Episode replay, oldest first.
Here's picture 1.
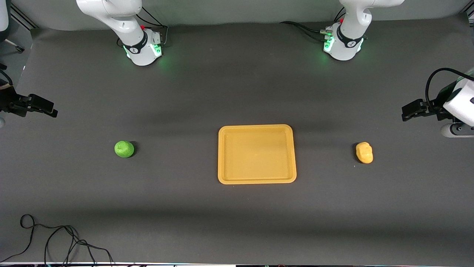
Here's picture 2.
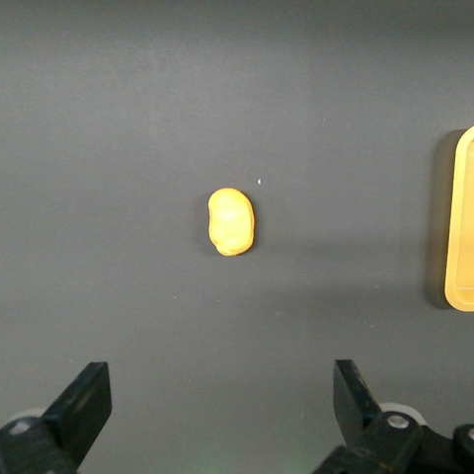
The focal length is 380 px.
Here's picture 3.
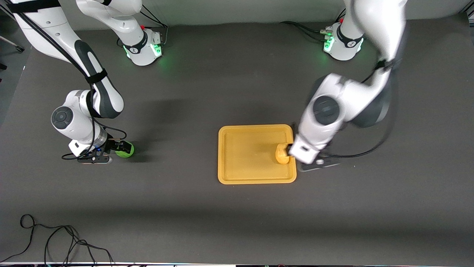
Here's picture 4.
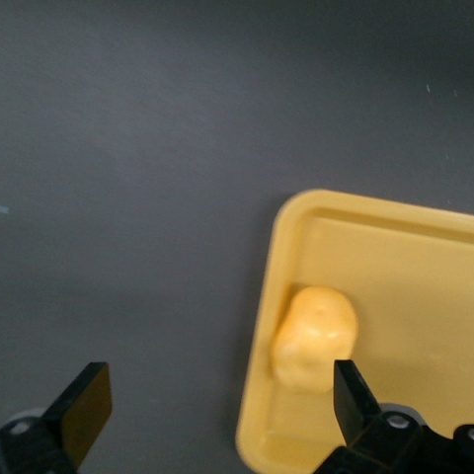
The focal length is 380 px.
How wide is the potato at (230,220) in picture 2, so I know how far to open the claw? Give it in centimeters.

It's about 6.3 centimeters across.

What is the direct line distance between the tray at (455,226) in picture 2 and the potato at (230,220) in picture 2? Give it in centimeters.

Estimated: 31.0 centimeters.

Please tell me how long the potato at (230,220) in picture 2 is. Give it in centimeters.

9.5 centimeters, roughly.

